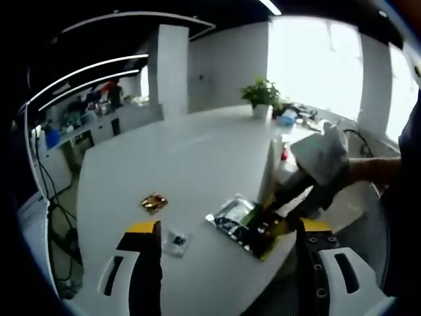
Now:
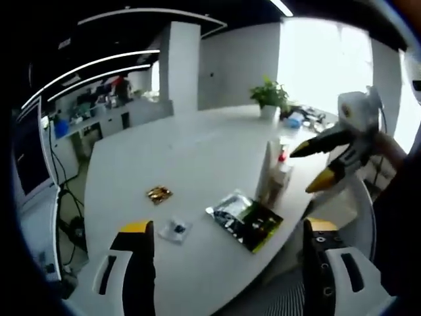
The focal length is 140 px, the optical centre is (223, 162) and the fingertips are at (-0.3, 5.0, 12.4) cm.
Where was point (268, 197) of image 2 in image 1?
[271, 198]
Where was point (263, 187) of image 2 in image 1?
[266, 189]
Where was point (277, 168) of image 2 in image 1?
[280, 167]
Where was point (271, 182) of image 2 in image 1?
[274, 182]
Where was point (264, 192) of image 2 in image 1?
[266, 194]
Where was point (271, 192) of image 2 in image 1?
[274, 194]
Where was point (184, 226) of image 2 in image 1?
[184, 237]
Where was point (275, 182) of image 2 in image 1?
[279, 183]
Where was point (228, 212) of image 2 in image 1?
[230, 218]
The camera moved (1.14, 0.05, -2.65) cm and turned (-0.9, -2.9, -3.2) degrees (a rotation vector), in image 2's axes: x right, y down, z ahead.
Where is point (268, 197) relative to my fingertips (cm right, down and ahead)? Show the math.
Match in image 1: (271, 198)
Lens distortion: small
Corrected for the turn = (271, 198) rotated by (0.9, 2.9, 3.2) degrees = (277, 199)
Disparity in x = 277 − 268 = 9 px, too small to triangulate
Depth ≈ 32.2 cm
Right of the camera ≈ 10.9 cm
Down from the camera ≈ 8.5 cm
Offset = (right, down, depth) − fingertips = (10.9, 8.5, 32.2) − (-0.3, 5.0, 12.4) = (11.2, 3.5, 19.8) cm
Between the fingers? no
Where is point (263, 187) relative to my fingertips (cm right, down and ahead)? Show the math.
Match in image 1: (266, 189)
Lens distortion: small
Corrected for the turn = (266, 189) rotated by (0.9, 2.9, 3.2) degrees = (272, 190)
Disparity in x = 272 − 263 = 9 px, too small to triangulate
Depth ≈ 31.1 cm
Right of the camera ≈ 9.1 cm
Down from the camera ≈ 5.9 cm
Offset = (right, down, depth) − fingertips = (9.1, 5.9, 31.1) − (-0.3, 5.0, 12.4) = (9.4, 0.9, 18.7) cm
Between the fingers? no
